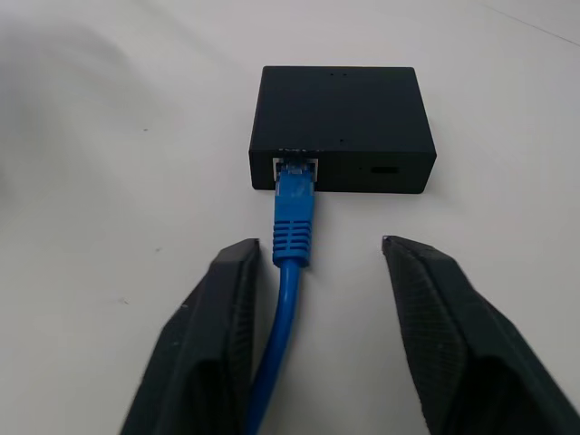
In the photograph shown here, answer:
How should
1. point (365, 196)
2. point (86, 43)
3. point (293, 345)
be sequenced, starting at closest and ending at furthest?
point (293, 345) → point (365, 196) → point (86, 43)

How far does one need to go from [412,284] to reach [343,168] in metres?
0.044

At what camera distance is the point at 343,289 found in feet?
0.339

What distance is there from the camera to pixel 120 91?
163 mm

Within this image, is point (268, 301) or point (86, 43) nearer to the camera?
point (268, 301)

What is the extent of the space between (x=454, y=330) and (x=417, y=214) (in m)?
0.065

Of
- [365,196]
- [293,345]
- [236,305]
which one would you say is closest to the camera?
[236,305]

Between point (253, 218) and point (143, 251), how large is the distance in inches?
1.42

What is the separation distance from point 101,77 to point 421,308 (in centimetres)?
17.3

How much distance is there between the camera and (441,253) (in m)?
0.085

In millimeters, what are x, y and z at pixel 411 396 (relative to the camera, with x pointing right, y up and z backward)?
(29, -42, -82)

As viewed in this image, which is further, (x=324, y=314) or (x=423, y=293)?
(x=324, y=314)

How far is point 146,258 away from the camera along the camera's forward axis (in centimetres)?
11.1

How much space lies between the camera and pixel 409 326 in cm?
8.5

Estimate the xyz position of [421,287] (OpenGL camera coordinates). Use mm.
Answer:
(28, -15, -74)

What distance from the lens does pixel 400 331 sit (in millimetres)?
93

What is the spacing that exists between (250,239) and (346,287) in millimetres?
31

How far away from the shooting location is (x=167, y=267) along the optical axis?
109 mm

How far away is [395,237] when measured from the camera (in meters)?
0.104

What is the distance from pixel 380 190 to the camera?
12.2 cm

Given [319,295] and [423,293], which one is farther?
[319,295]

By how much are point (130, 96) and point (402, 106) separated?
0.118 m

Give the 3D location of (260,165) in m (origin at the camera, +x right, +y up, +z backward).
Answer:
(-0.008, 0.016, -0.111)
